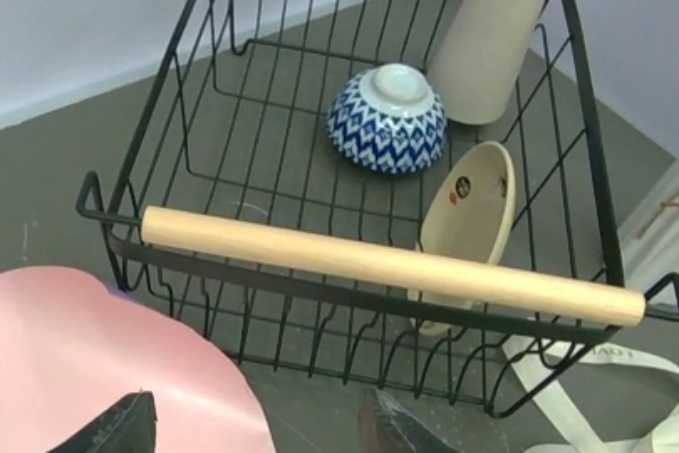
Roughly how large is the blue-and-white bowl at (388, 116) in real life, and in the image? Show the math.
Real size ≈ 10.7 cm
Edge pixels: (327, 119), (445, 119)
Apparent size = 445 - 327 = 118 px
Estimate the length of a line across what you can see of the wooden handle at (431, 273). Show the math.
Real size ≈ 24.7 cm
Edge pixels: (141, 223), (643, 310)
Apparent size = sqrt((643 - 141)^2 + (310 - 223)^2) = 509 px
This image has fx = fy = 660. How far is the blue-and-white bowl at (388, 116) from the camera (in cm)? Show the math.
Depth = focal length * real size / apparent size = 660 * 10.7 / 118 = 59.8 cm
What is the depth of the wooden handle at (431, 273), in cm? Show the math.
Depth = focal length * real size / apparent size = 660 * 24.7 / 509 = 32.0 cm
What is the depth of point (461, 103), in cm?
62.9
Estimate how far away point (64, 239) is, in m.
0.556
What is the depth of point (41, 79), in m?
0.641
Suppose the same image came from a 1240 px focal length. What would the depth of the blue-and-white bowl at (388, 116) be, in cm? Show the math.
Depth = focal length * real size / apparent size = 1240 * 10.7 / 118 = 112.4 cm
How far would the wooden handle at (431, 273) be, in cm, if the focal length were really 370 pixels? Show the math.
Depth = focal length * real size / apparent size = 370 * 24.7 / 509 = 18.0 cm
